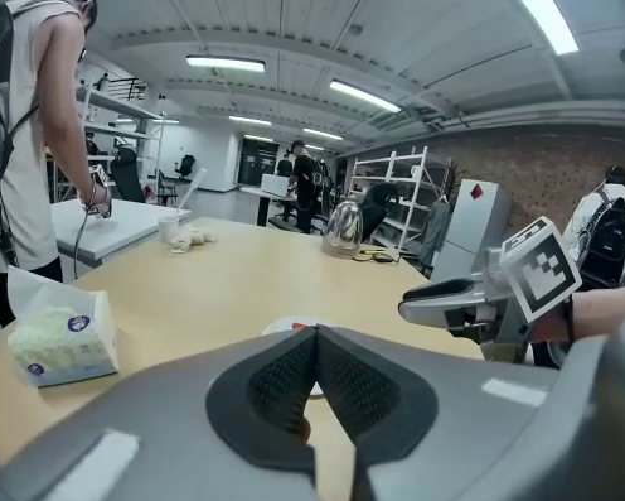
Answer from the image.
Between the surface at 219,116 and the surface at 425,140, the one closer to the camera is the surface at 425,140.
Comparing how far the surface at 195,77 and the surface at 441,293 are from the camera, the nearer is the surface at 441,293.
The surface at 195,77 and the surface at 299,168 sit about 3.36 metres from each other.
The z-distance from the camera to the surface at 299,168 is 2.22 metres.
Comparing how far the surface at 308,90 and the surface at 301,59 are from the camera, the farther is the surface at 308,90.
